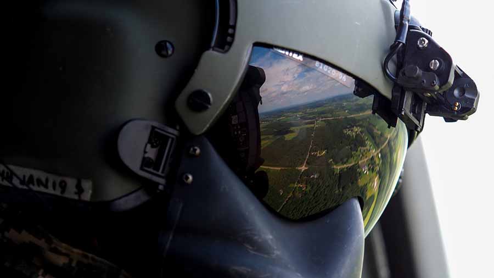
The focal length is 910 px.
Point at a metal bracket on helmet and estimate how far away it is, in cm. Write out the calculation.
Pixel: (147, 148)
Endpoints: (132, 120), (164, 183)
Size in pixels = sqrt((164 - 132)^2 + (183 - 120)^2) = 71 px
True size ≈ 3.7 cm
Depth = focal length * true size / size in pixels = 910 * 3.7 / 71 = 47.4 cm
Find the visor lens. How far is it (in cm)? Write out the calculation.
Pixel: (321, 140)
Endpoints: (258, 46), (375, 221)
Size in pixels = sqrt((375 - 258)^2 + (221 - 46)^2) = 211 px
True size ≈ 11.9 cm
Depth = focal length * true size / size in pixels = 910 * 11.9 / 211 = 51.3 cm
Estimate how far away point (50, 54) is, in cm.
48.6
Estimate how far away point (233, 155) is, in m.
0.502
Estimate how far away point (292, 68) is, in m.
0.500
